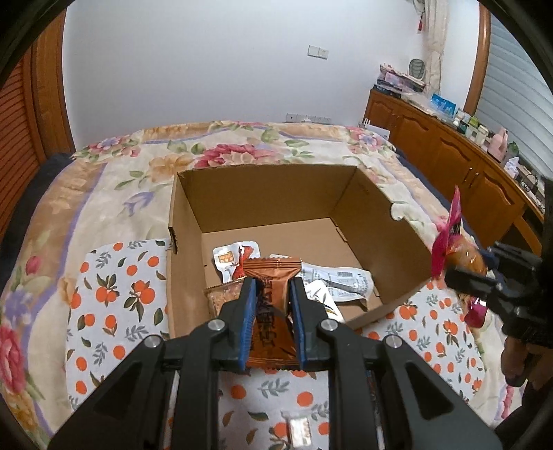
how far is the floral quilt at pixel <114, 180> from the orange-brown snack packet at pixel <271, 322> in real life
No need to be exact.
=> about 59 centimeters
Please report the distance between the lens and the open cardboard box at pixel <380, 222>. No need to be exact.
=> about 31 centimeters
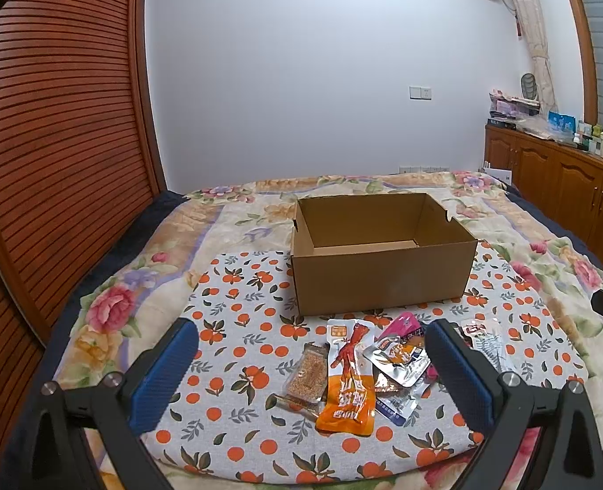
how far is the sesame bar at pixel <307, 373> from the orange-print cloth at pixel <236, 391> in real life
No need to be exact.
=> about 10 centimeters
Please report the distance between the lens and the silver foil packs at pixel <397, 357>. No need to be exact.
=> about 32 centimeters
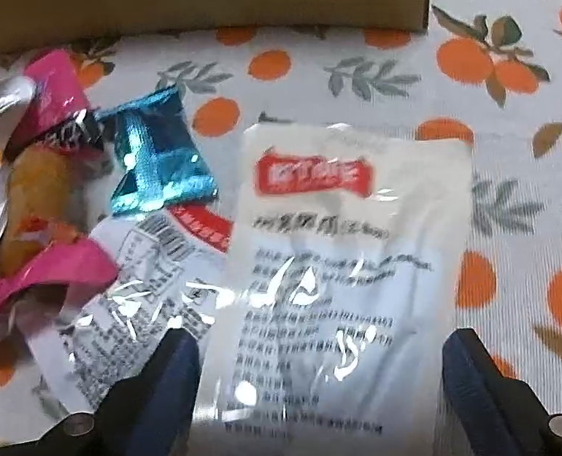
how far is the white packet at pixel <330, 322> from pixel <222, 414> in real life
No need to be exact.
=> about 4 centimeters
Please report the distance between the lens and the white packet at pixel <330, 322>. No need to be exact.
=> about 12 centimeters
